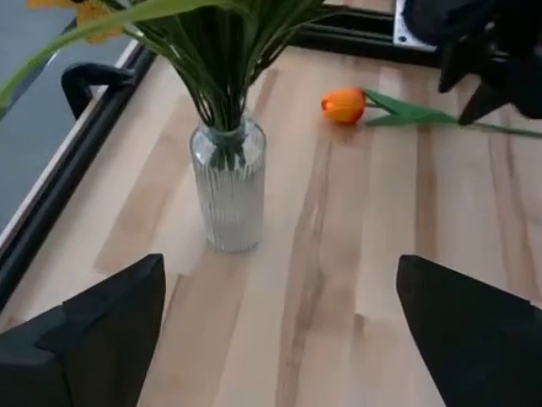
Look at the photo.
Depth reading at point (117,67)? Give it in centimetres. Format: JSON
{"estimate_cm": 44.2}

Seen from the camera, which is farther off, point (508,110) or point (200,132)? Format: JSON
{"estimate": "point (508,110)"}

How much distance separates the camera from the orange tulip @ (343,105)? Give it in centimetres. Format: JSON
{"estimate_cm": 40.9}

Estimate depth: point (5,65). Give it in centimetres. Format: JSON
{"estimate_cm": 173.4}

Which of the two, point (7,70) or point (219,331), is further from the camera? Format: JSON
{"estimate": "point (7,70)"}

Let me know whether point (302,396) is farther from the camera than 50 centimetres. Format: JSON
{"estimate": false}

